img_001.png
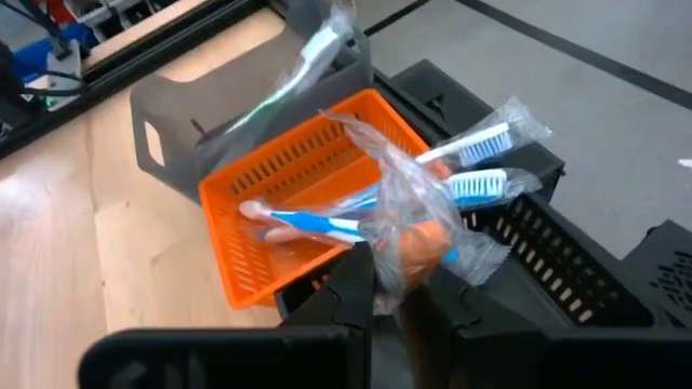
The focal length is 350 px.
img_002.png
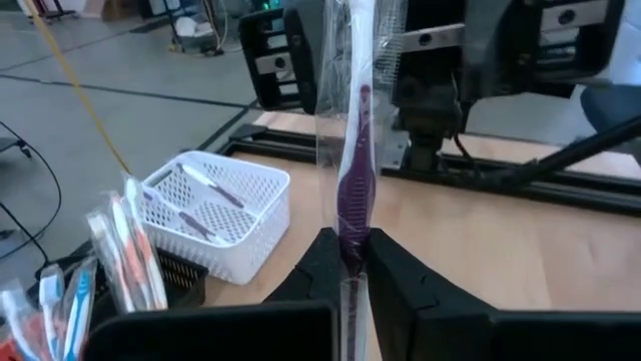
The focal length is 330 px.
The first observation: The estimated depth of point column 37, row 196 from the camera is 15.9 inches.
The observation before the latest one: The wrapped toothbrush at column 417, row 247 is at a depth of 3.2 inches.
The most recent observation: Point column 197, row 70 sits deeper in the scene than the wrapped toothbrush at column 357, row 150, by 139.0 inches.
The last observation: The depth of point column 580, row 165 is 21.7 inches.
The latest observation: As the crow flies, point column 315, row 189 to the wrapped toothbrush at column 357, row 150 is 18.2 inches.
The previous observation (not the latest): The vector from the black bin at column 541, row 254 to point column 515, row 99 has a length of 3.6 inches.
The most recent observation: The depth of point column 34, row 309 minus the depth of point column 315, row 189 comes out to -9.1 inches.
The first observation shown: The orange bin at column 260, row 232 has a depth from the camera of 10.5 inches.
